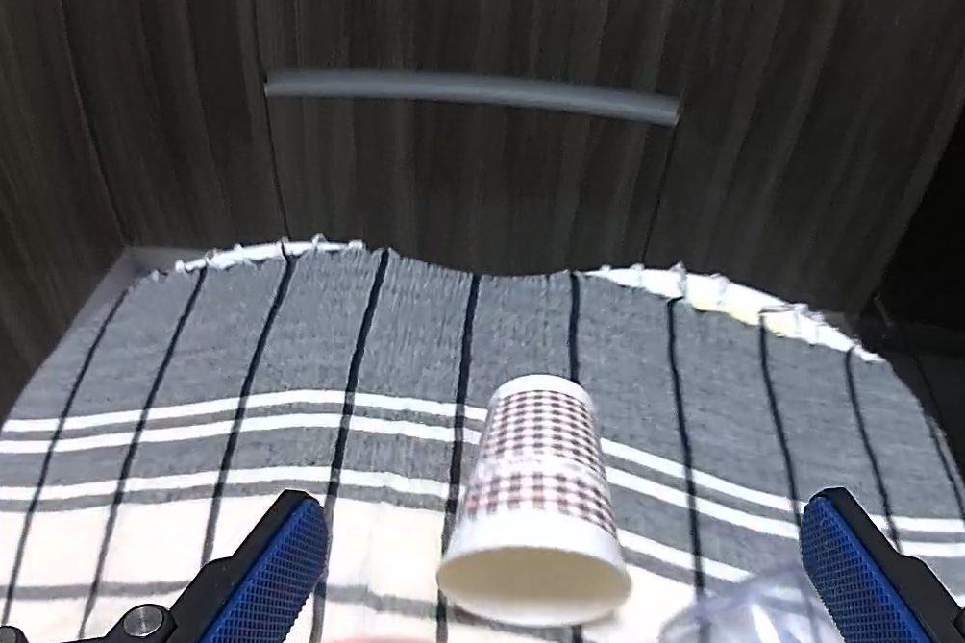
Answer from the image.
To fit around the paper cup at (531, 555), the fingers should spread 57 mm.
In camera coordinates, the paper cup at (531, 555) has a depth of 189 mm.
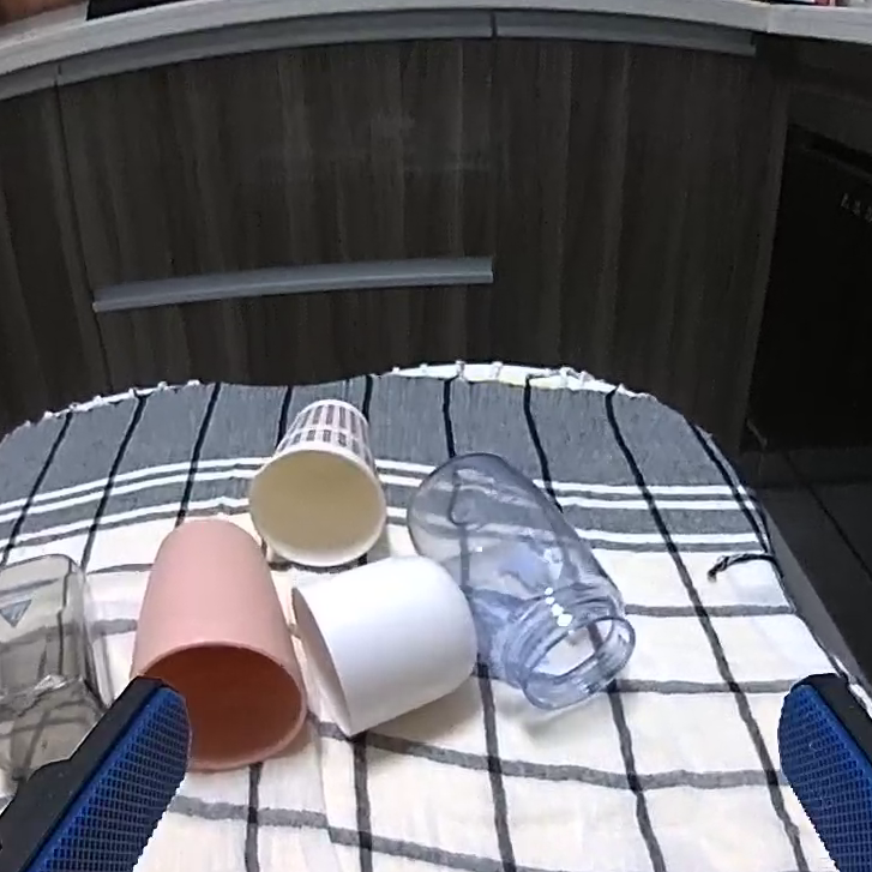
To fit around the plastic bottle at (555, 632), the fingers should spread 56 mm.
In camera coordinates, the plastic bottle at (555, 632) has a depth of 287 mm.
